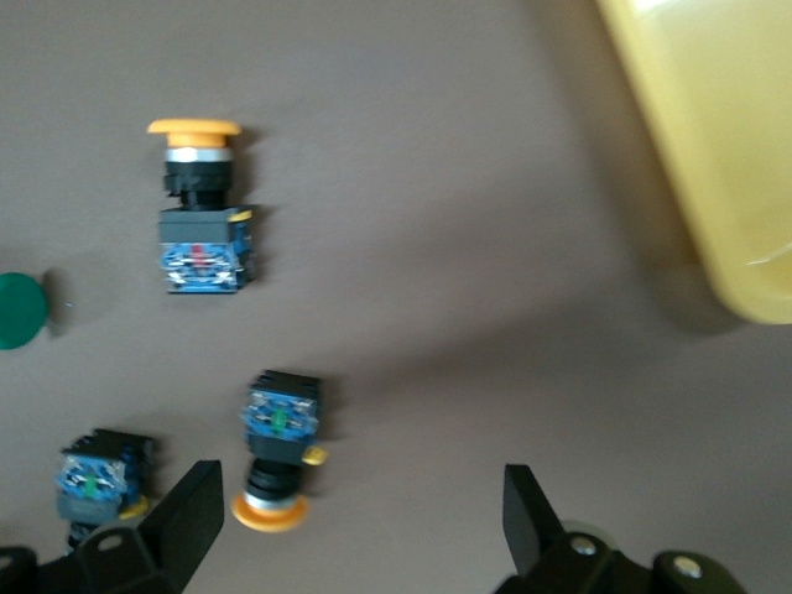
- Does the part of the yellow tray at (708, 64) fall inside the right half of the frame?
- Yes
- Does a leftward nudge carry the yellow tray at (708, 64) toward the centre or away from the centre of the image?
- Toward the centre
